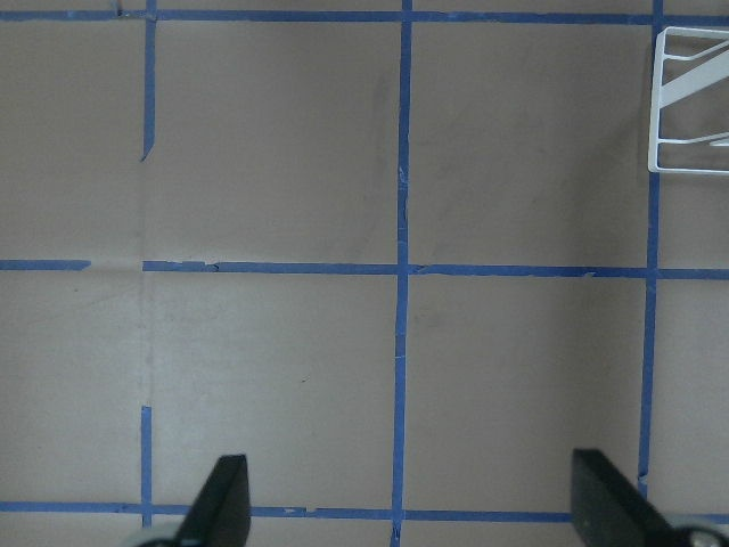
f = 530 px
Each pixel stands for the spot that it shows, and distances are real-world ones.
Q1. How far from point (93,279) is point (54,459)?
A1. They're about 18.3 centimeters apart.

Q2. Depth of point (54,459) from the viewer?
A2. It's about 52.0 centimeters away.

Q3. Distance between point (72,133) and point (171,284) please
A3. Estimated: 17.2 centimeters.

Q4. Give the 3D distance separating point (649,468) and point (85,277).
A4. 57.6 centimeters

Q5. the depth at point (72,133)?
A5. It's about 50.6 centimeters away.

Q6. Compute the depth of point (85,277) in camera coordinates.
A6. Depth: 51.2 centimeters.

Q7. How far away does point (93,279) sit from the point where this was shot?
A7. I'd estimate 51.2 centimeters.

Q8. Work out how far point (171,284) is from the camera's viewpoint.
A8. Estimated at 51.1 centimeters.

